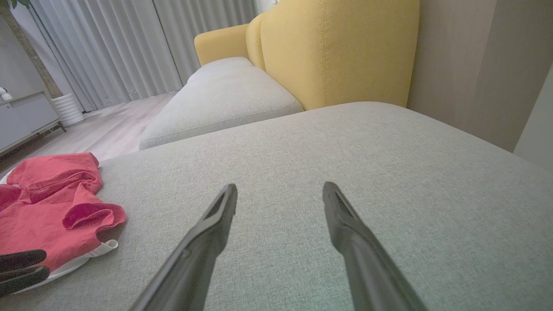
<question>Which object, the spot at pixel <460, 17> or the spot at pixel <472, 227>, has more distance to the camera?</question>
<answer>the spot at pixel <460, 17></answer>
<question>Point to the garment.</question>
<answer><52, 207></answer>
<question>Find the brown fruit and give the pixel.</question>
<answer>no brown fruit in view</answer>
